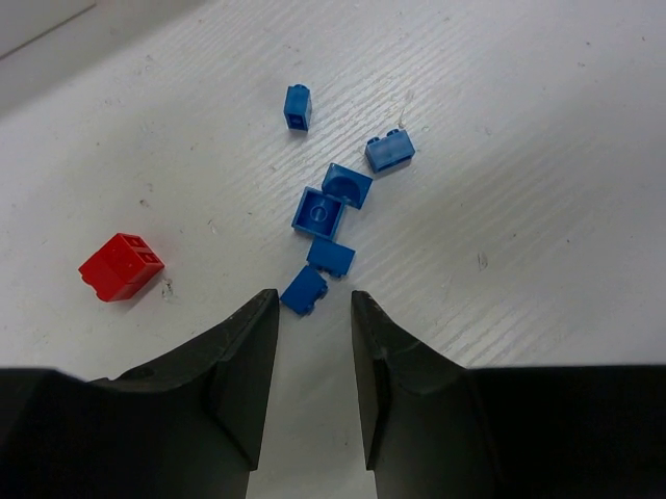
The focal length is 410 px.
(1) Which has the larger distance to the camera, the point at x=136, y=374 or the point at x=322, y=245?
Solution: the point at x=322, y=245
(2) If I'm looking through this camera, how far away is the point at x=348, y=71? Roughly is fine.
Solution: 158 millimeters
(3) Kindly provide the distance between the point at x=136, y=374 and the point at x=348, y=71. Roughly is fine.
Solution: 133 millimeters
